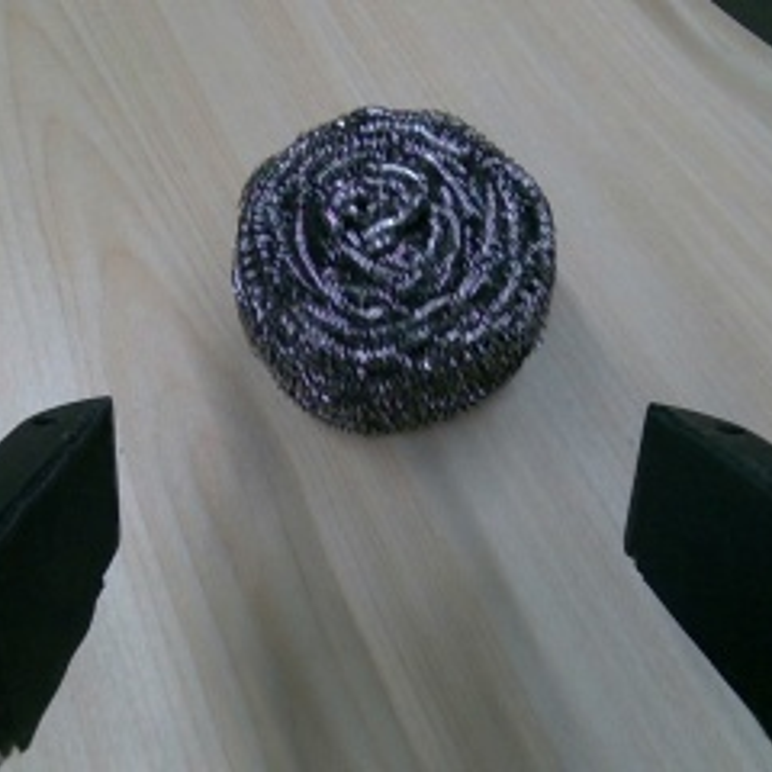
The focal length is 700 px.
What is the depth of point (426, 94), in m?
0.174
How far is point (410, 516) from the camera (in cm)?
14.0
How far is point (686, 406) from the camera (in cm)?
14.4
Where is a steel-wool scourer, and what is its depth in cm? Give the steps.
Position in the image: (397, 265)
Endpoints: (262, 353), (530, 175)
Size in the image = sqrt((530 - 262)^2 + (353 - 175)^2) = 322 px
Actual size: about 5.6 cm
Depth = focal length * actual size / size in the image = 700 * 5.6 / 322 = 12.2 cm
